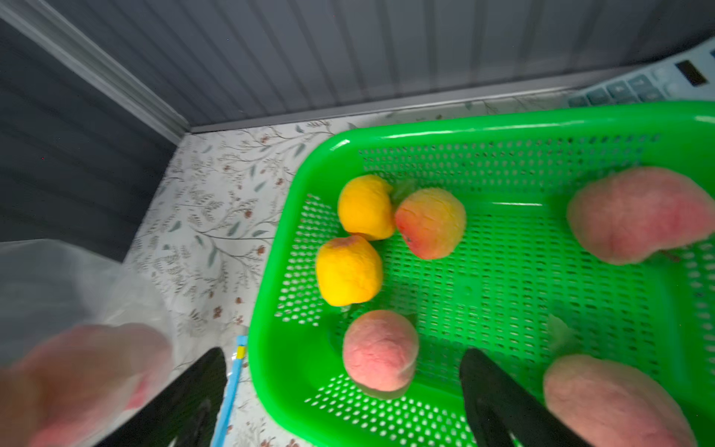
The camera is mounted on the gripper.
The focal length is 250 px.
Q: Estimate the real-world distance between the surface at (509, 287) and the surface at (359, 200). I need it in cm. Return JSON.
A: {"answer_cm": 17.1}
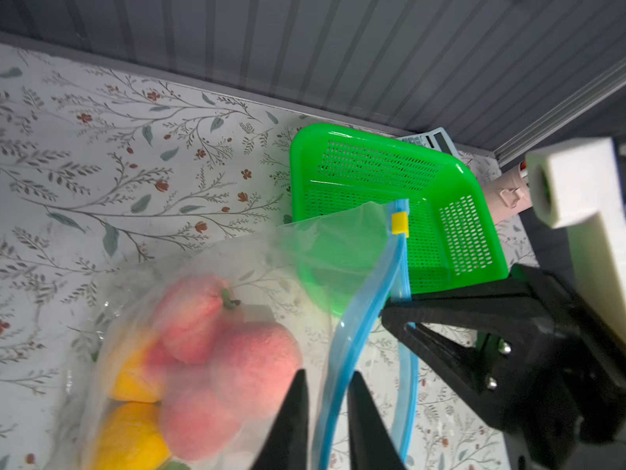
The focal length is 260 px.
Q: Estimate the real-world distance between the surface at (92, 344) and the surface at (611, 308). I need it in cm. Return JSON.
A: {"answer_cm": 40.6}
